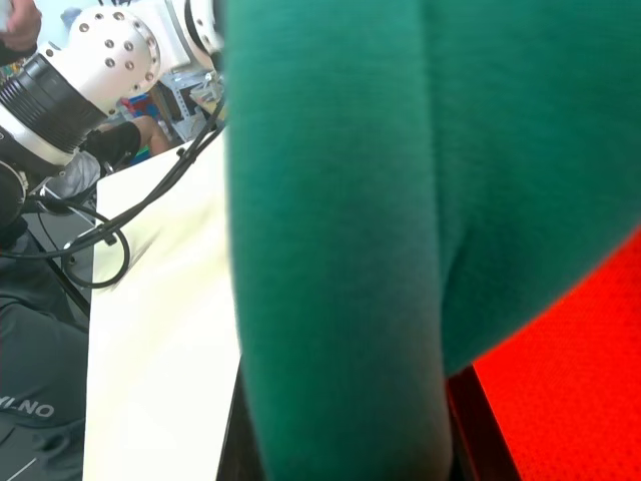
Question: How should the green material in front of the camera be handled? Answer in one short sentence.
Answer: Grip it firmly and move it slowly so it doesn't bunch up or block the camera.

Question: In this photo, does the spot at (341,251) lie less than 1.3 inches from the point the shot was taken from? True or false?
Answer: False.

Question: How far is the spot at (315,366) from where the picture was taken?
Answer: About 2.2 inches.

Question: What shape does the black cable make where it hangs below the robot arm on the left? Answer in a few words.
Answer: A rounded loop

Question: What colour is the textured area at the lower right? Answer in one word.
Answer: Red

